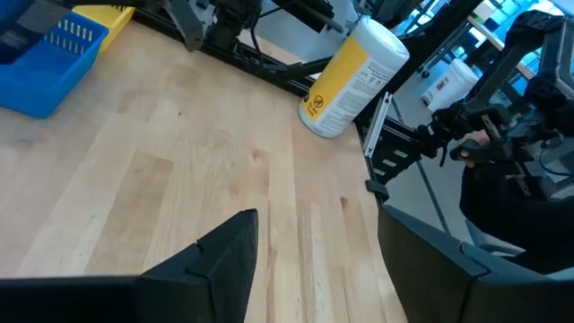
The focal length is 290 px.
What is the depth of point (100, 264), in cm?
27.1
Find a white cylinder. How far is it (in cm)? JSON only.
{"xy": [371, 56], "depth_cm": 47.4}
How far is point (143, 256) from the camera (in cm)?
29.5
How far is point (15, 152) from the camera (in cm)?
29.1
